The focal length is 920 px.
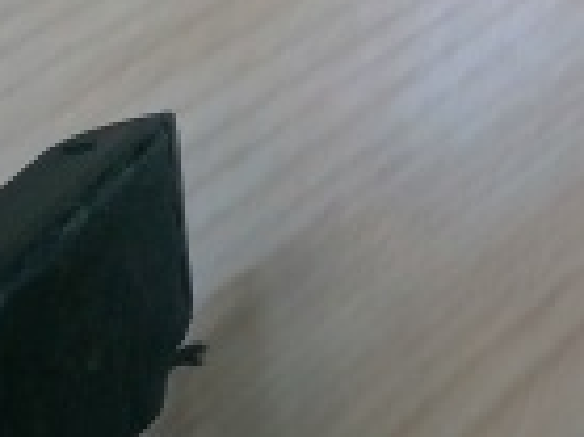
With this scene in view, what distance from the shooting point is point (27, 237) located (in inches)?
2.86

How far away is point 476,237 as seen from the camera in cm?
11.4

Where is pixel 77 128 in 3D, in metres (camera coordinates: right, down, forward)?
(-0.027, -0.012, 0.124)

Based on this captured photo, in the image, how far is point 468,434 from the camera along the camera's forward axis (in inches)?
4.13

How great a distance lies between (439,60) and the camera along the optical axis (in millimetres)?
125

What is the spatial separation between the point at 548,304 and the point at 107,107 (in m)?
0.062

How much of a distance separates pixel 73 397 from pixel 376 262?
4.7 cm

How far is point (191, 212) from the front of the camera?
11.8 centimetres

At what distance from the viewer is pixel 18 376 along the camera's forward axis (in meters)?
0.069

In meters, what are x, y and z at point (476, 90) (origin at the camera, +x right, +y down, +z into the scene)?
(0.025, -0.018, 0.123)

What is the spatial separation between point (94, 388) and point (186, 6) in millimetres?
67

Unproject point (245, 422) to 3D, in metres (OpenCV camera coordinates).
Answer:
(-0.005, 0.023, 0.108)

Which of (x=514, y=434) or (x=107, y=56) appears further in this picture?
(x=107, y=56)

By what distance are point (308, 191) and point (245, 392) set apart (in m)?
0.026

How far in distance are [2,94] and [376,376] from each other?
6.1 cm

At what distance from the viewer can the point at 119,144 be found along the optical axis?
8.7 cm

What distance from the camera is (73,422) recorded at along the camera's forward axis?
77 millimetres

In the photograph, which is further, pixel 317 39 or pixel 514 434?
pixel 317 39

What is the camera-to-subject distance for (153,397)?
0.295ft
